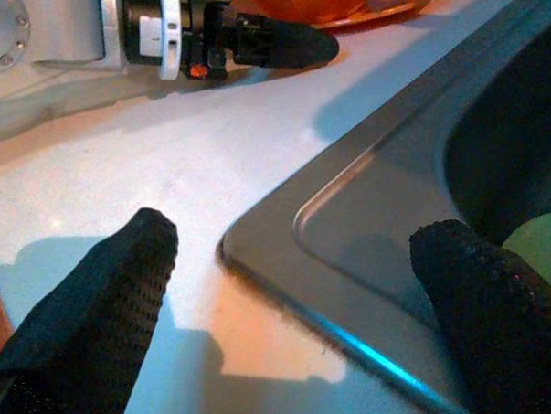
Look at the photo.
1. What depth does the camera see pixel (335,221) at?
Its depth is about 5.3 inches.
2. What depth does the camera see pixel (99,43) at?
Its depth is about 8.5 inches.
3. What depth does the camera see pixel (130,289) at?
Its depth is about 2.8 inches.
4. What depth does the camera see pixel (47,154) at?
Its depth is about 9.0 inches.
